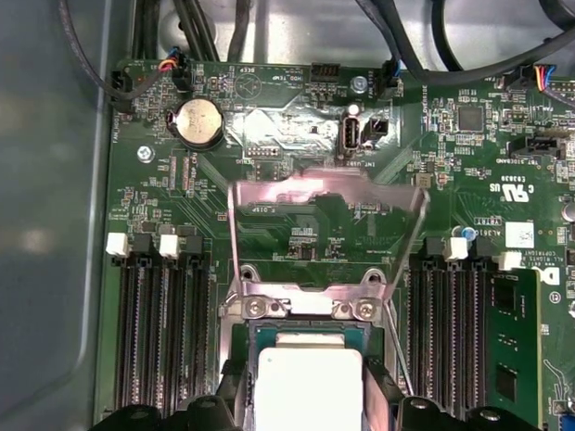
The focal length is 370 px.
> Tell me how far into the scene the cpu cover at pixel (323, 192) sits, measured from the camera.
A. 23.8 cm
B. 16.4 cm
B.
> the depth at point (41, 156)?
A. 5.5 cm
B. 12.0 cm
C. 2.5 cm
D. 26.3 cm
B.
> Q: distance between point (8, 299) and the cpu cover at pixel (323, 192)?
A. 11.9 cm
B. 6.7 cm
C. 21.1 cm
A.
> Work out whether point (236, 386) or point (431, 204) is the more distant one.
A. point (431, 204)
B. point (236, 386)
A.
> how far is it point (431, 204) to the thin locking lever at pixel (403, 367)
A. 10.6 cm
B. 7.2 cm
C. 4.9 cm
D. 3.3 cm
B.
